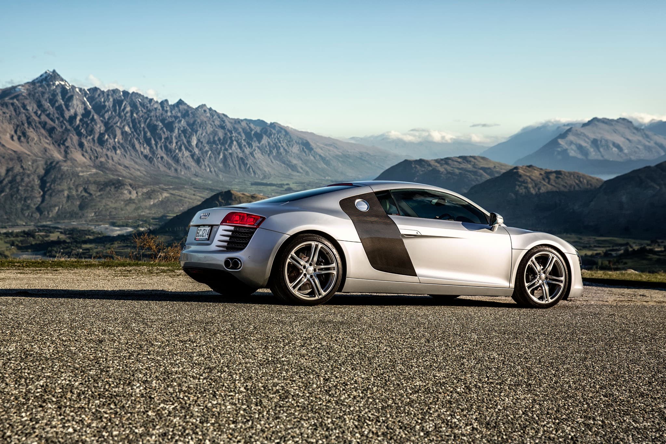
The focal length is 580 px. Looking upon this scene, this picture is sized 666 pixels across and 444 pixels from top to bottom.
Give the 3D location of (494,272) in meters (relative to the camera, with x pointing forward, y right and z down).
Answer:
(7.66, 2.15, 0.67)

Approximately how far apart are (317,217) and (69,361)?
11.1 ft

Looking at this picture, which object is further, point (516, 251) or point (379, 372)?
point (516, 251)

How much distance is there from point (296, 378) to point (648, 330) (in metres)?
4.73

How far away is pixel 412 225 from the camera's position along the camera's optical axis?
7164 mm

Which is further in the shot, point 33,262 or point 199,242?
point 33,262

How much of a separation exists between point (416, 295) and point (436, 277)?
8.47 ft

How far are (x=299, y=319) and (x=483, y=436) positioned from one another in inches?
115

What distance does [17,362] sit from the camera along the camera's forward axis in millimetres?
3746

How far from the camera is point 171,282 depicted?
1312 cm

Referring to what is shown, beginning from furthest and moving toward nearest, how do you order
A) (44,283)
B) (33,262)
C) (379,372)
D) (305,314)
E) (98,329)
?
1. (33,262)
2. (44,283)
3. (305,314)
4. (98,329)
5. (379,372)

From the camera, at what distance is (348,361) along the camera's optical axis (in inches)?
165

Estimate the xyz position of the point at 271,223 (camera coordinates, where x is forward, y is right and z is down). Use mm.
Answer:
(6438, -693, 22)

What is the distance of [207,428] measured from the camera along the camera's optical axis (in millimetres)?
2834

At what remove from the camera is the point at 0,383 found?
332 centimetres

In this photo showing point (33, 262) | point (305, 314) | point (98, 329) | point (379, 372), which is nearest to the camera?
point (379, 372)

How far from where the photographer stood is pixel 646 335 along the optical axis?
20.2 feet

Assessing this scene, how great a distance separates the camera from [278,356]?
419cm

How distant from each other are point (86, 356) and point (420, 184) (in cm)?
513

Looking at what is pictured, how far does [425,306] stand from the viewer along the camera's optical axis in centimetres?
739

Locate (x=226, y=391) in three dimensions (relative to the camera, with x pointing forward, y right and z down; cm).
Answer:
(336, -62, 99)

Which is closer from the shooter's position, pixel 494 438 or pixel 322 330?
pixel 494 438

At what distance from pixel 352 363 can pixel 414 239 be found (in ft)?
10.5
